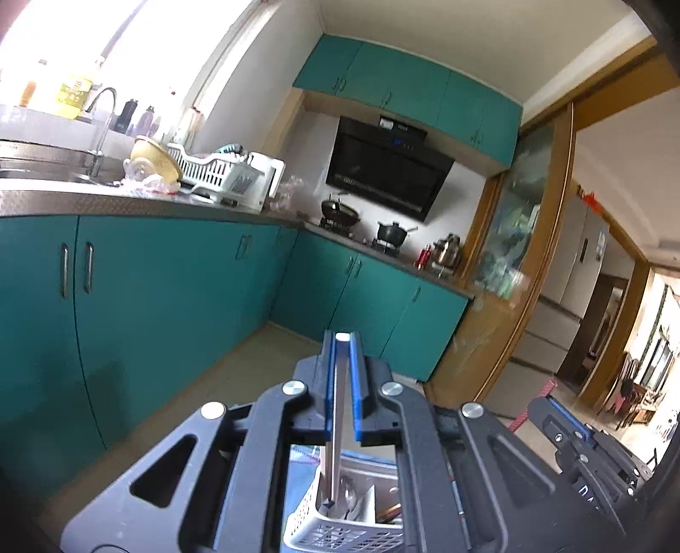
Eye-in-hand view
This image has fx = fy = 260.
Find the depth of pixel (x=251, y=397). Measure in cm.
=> 108.4
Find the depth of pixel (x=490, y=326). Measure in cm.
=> 132.9
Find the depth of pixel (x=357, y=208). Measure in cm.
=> 215.4
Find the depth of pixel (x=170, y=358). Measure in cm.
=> 73.6
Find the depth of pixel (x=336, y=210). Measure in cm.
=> 186.2
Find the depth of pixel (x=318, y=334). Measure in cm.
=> 184.9
